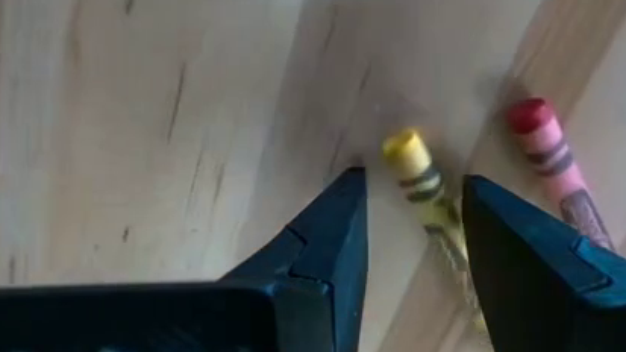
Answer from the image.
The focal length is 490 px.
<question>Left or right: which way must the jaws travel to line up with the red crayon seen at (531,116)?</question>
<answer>The answer is right.</answer>
